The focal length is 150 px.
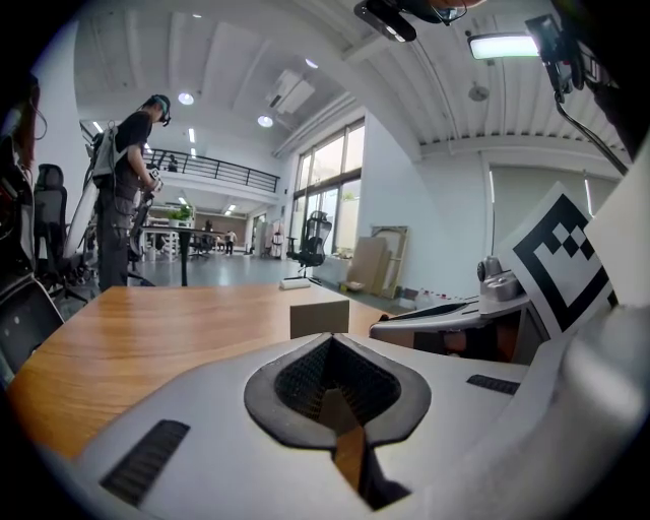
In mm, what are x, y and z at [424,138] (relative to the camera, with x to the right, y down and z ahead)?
(1526, -1922, 1830)

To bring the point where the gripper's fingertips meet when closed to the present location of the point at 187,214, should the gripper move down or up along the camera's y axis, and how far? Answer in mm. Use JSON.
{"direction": "up", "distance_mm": 483}

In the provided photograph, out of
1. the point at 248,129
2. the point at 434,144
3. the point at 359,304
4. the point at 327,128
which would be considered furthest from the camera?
the point at 248,129

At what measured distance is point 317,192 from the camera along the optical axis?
4.600 meters

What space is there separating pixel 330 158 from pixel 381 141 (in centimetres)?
199.4

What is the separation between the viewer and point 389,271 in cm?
241.4

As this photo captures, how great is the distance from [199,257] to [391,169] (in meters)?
5.449

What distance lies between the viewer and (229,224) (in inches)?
220.61

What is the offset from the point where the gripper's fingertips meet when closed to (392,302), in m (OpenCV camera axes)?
(0.996, 0.616, 2.132)

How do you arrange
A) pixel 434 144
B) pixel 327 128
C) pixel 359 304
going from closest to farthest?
1. pixel 359 304
2. pixel 434 144
3. pixel 327 128

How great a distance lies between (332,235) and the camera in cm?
408.5

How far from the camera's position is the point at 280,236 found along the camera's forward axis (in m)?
5.104

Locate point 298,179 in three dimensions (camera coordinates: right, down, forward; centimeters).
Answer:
(-114.3, -307.2, 544.5)

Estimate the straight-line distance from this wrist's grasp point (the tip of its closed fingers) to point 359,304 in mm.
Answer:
571

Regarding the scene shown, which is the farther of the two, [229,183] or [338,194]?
[229,183]

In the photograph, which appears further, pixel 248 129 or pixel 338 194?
pixel 248 129

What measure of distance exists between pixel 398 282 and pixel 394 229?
93.3 cm

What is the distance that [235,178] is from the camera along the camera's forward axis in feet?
15.744

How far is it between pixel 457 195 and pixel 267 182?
619.4 cm

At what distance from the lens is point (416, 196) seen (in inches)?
89.16

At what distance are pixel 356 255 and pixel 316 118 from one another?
4358 millimetres

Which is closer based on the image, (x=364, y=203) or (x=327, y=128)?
(x=364, y=203)

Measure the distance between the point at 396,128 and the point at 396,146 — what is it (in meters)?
1.129

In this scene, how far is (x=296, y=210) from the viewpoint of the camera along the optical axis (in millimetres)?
5482

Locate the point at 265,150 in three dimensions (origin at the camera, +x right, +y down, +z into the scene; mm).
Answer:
(-2563, -4469, 5301)

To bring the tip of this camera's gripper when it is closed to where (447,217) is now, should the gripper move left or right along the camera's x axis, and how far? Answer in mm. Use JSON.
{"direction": "right", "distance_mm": 1788}

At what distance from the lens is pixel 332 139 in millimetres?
4166
